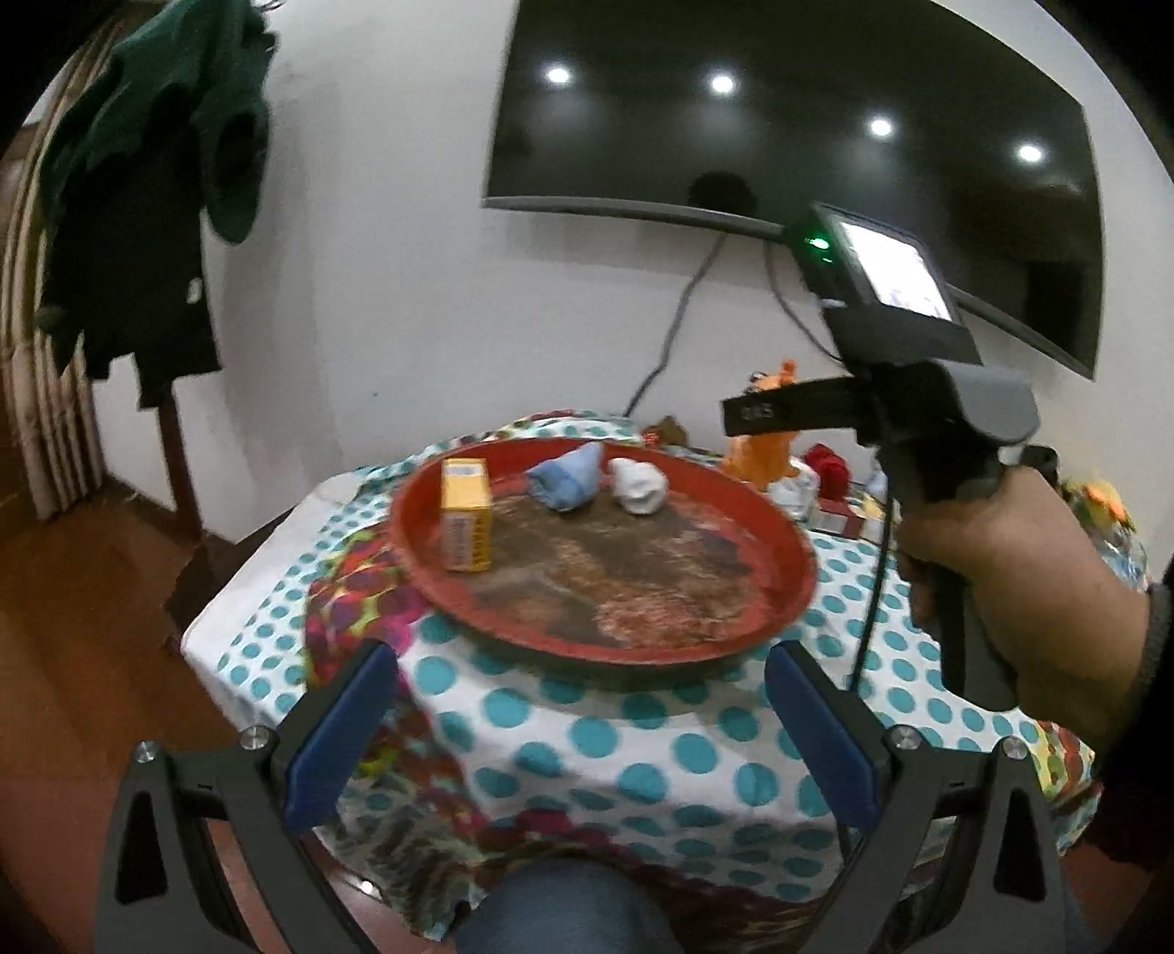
### What's the grasp width for the yellow box?
3.4 centimetres.

### what depth is the yellow box at
29.0 centimetres.

### how far is the round red tray at (789, 547) from the yellow box at (467, 525) in real life
25.0 centimetres.

